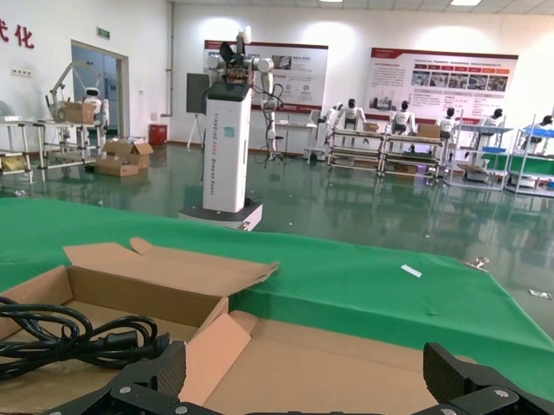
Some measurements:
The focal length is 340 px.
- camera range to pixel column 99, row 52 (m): 5.51
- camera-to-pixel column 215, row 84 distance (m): 2.54
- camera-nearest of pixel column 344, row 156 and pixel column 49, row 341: pixel column 49, row 341
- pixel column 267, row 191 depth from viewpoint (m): 4.41
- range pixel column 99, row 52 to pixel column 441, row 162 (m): 5.95
